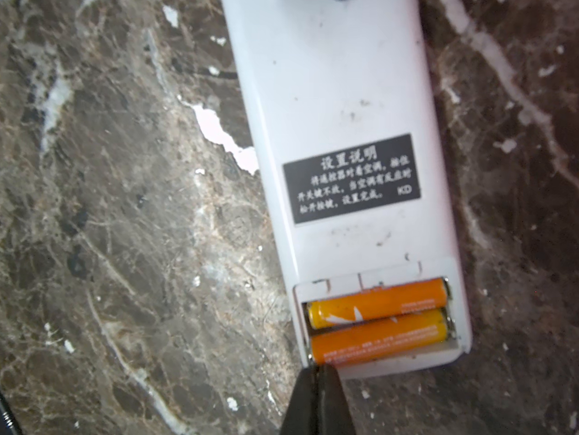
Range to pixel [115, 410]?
5.5 in

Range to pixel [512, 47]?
3.5 in

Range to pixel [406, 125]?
3.2 in

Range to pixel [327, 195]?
3.5 in

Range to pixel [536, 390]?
4.1 in

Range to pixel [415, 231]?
3.4 in

